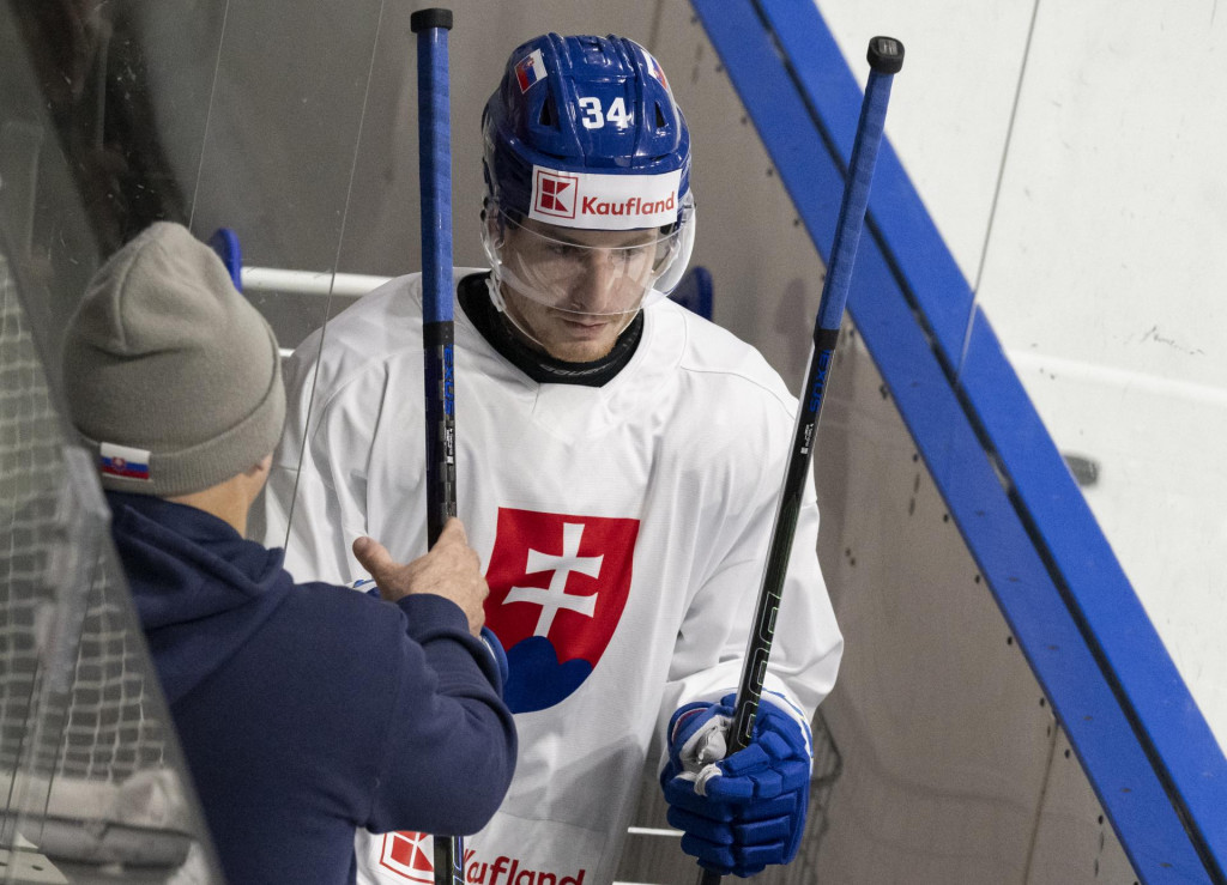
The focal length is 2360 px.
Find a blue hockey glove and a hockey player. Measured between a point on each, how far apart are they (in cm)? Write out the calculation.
Blue hockey glove: pixel (737, 787), depth ≈ 313.5 cm
Hockey player: pixel (586, 482), depth ≈ 317.7 cm
Gap across the image ≈ 45.1 cm
Depth gap = 317.7 − 313.5 = 4.2 cm
Straight-line distance = √(gap across the image² + depth gap²) = √(45.1² + 4.2²) = 45.3 cm
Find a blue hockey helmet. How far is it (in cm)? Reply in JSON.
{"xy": [591, 144], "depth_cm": 300.4}
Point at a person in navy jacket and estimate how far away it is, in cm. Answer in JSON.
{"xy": [241, 619], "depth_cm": 234.4}
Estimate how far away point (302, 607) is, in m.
2.380
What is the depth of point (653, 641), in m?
3.224
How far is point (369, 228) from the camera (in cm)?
405.2
